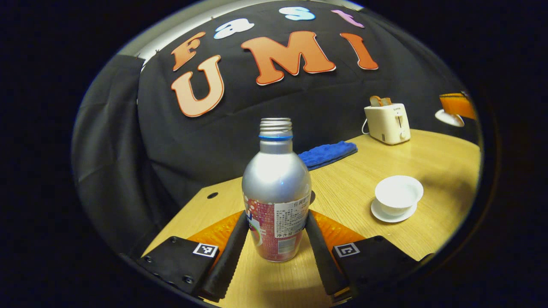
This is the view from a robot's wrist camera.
- 3D distance between pixel 241,171 and pixel 274,143: 57.1 cm.
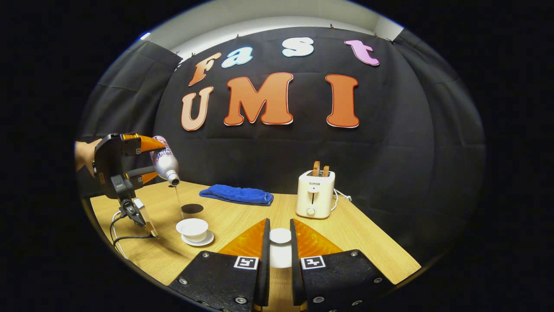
- 3D distance between the teacup at 193,228 and pixel 239,144: 52.2 cm.
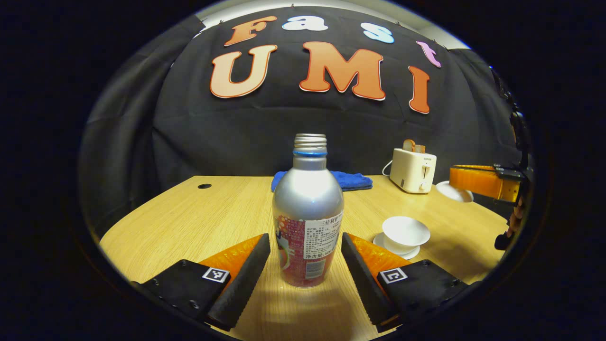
- 3D distance between pixel 372,123 and the wooden table at 212,213: 70.1 cm.
